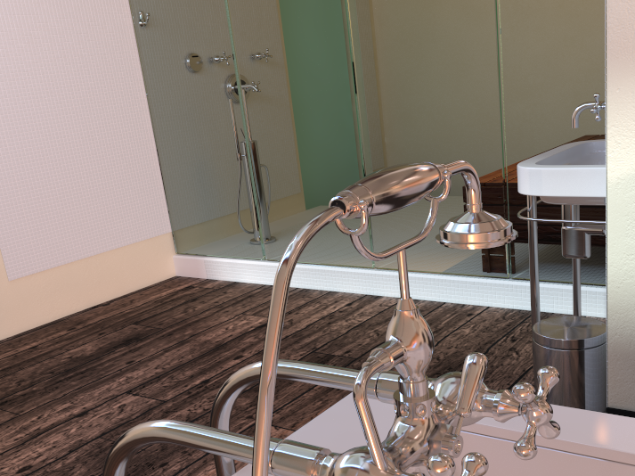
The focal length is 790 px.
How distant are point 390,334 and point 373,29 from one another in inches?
120

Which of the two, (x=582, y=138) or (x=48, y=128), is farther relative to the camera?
(x=48, y=128)

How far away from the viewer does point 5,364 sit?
133 inches

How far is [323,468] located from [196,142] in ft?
12.5

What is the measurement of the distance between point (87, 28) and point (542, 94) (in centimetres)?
231

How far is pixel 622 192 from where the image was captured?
6.58 feet

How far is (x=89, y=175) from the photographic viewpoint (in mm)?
4091

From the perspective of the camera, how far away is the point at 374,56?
11.5ft

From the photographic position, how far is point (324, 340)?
3251mm

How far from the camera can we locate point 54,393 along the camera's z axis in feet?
9.78

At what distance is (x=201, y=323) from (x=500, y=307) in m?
1.37

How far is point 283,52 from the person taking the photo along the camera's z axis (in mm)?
3789

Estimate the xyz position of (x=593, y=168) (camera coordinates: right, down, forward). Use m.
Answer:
(0.76, -0.19, 2.19)

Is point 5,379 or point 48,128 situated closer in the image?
point 5,379

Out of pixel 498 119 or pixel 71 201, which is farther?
pixel 71 201

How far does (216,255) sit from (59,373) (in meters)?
1.39

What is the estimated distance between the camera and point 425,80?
3399 mm

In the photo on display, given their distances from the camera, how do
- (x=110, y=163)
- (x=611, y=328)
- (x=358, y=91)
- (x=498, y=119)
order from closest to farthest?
(x=611, y=328), (x=498, y=119), (x=358, y=91), (x=110, y=163)

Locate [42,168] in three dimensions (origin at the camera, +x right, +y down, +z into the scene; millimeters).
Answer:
(-1328, -331, 3863)

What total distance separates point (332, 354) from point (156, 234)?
175 centimetres

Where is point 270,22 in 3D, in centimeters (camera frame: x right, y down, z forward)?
(-22, -101, 379)

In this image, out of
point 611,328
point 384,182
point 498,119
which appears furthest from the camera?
point 498,119

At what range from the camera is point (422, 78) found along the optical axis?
340 centimetres
